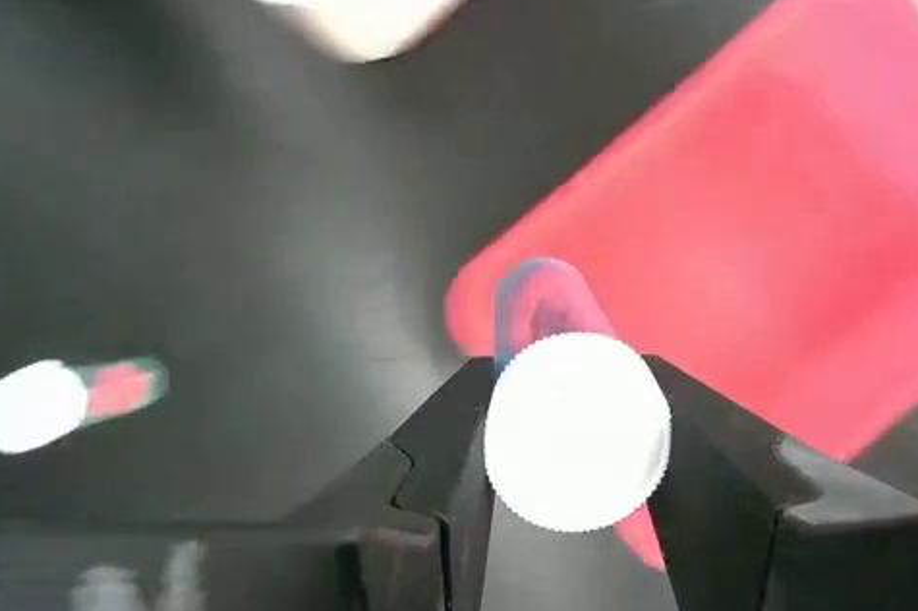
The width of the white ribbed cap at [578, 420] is 1.0 in.
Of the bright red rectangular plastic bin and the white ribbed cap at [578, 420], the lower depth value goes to the white ribbed cap.
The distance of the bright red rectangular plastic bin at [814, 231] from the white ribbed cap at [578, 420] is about 8.6 in.
